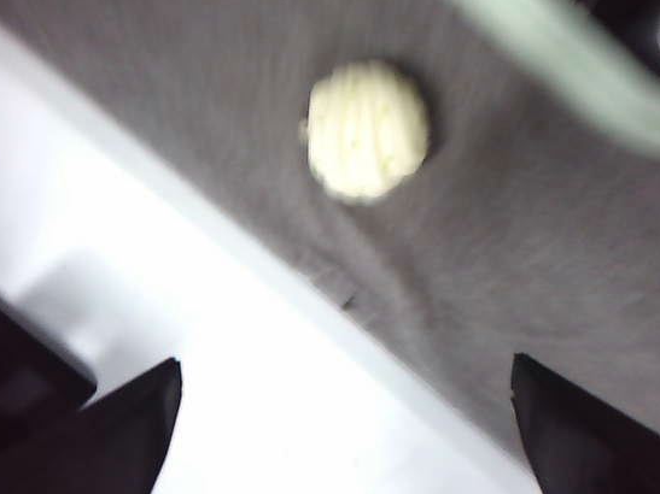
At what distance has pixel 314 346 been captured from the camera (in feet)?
0.951

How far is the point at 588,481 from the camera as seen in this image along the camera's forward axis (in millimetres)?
89

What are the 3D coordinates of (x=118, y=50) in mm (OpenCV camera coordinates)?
(-100, -94, 262)

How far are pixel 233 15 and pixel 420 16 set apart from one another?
3.33 inches

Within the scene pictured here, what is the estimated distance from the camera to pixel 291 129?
0.260 m

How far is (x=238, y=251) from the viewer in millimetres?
281

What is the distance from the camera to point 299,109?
257 mm

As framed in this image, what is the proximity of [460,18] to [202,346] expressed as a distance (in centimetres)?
20.9

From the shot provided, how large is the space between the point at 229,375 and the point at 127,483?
205 millimetres

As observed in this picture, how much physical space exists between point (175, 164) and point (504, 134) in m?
0.159

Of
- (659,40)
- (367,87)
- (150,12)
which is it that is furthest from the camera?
(150,12)

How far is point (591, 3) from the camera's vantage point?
0.178m

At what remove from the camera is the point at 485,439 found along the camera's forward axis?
0.291 meters

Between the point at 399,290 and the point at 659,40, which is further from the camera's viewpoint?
the point at 399,290

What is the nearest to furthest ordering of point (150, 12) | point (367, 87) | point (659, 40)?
point (659, 40), point (367, 87), point (150, 12)

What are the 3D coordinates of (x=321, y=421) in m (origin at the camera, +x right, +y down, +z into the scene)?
(-0.005, 0.096, 0.301)

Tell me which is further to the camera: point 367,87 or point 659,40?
point 367,87

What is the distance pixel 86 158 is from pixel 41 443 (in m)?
0.221

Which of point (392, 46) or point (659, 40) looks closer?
point (659, 40)

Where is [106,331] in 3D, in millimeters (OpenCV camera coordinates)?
(-123, 47, 305)

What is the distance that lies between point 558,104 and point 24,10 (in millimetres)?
252

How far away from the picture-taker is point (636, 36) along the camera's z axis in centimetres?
17.8

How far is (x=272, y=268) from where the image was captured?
281 mm
